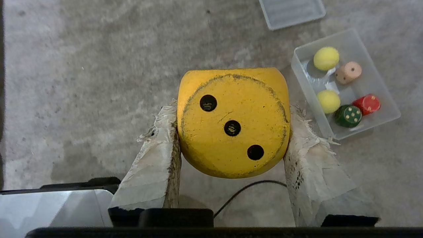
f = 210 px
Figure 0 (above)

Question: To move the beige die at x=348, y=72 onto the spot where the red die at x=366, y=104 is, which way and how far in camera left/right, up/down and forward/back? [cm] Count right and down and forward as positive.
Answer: [+3.5, +8.7, -1.8]

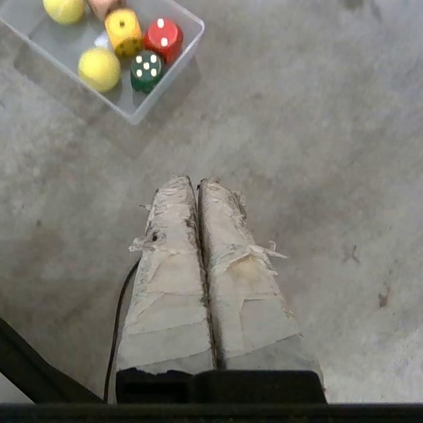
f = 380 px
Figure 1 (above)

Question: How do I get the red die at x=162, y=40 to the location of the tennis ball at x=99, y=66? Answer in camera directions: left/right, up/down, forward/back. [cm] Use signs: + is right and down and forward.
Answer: [-9.2, +4.4, -1.0]

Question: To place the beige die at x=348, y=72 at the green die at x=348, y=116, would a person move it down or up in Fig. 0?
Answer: down

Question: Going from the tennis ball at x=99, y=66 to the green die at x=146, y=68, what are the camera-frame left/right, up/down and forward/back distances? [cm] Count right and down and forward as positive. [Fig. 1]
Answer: [+6.8, +0.1, +0.5]

